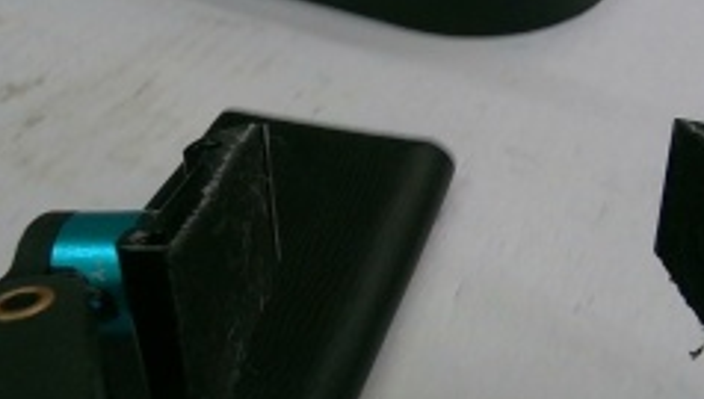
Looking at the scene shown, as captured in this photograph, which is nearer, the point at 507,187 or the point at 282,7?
the point at 507,187

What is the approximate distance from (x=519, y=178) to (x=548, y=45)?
8.8 cm

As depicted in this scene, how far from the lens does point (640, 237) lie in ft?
0.687

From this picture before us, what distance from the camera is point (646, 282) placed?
19.7cm

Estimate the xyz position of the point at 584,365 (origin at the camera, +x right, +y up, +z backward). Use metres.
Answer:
(0.068, -0.049, -0.182)

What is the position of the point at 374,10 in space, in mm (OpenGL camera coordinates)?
(12, 92, -314)

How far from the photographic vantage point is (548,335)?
0.190 meters

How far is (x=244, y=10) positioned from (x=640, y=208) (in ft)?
0.742

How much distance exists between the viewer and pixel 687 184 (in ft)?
0.327

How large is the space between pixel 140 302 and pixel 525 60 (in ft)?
0.799

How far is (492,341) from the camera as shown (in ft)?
0.629

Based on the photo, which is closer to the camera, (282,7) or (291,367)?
(291,367)

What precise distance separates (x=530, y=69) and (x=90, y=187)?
0.624ft

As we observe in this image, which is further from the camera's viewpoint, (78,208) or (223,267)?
(78,208)

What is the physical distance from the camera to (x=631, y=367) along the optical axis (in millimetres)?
179

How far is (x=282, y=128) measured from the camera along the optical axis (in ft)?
0.799

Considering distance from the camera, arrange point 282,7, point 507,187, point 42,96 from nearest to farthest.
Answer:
1. point 507,187
2. point 42,96
3. point 282,7

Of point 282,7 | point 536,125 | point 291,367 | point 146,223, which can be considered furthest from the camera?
point 282,7

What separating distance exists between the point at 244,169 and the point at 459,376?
0.373ft

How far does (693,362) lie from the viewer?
177 millimetres

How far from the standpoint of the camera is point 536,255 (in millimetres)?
211

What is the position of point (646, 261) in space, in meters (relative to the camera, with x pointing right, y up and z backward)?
(0.097, -0.020, -0.202)

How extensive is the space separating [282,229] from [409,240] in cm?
4.1
